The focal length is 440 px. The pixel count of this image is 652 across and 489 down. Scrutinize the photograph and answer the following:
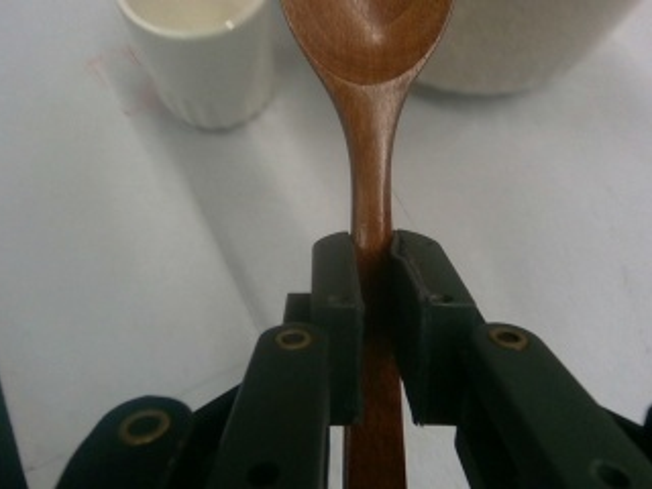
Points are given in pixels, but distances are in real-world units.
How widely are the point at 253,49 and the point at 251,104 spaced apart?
0.04 m

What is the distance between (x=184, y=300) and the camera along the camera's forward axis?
0.684 ft

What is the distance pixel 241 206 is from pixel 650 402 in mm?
218

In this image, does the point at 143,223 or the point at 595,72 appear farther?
the point at 595,72

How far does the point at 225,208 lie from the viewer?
22.4 centimetres

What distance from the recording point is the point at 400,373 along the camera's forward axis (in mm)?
86

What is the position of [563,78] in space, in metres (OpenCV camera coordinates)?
(0.143, -0.100, 0.262)

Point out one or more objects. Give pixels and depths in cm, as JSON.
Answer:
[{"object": "wooden spoon", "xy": [367, 123], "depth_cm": 9.4}]

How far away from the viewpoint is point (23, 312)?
0.668ft

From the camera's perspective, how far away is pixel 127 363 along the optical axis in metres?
0.20

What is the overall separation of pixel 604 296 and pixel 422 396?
0.620ft

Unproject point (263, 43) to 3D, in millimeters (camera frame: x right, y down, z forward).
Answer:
(-28, -91, 201)

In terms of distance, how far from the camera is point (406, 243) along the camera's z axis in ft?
0.30

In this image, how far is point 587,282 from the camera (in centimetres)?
22.1

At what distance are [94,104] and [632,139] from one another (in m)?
0.30

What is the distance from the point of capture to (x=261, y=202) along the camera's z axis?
0.23 meters

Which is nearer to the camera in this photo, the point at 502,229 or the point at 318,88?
the point at 502,229
